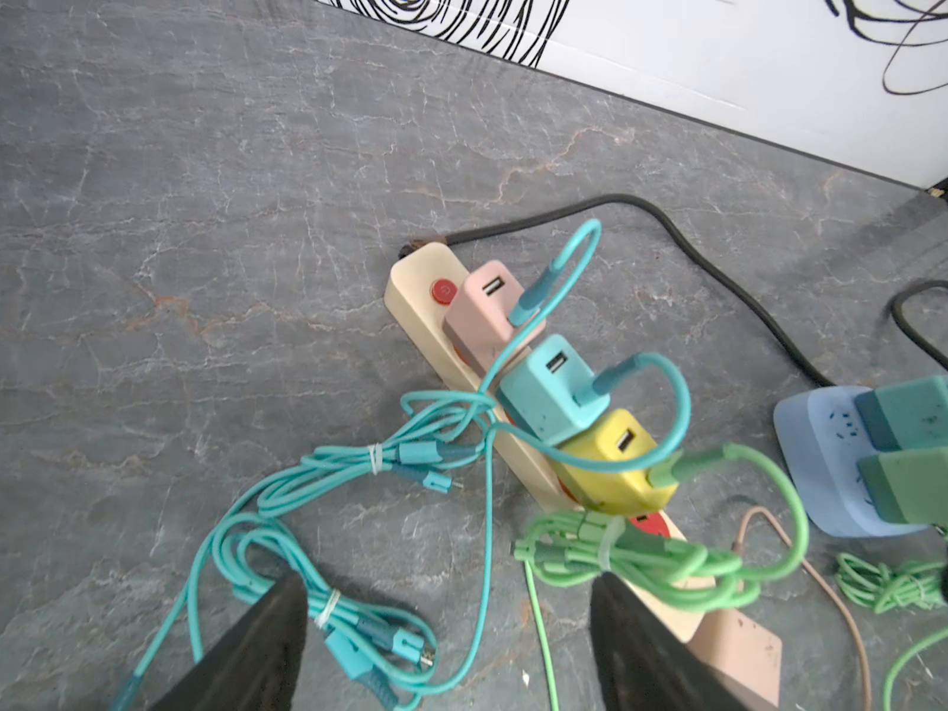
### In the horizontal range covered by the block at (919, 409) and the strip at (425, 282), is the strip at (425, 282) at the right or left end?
left

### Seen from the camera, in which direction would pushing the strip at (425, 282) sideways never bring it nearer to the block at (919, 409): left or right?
left

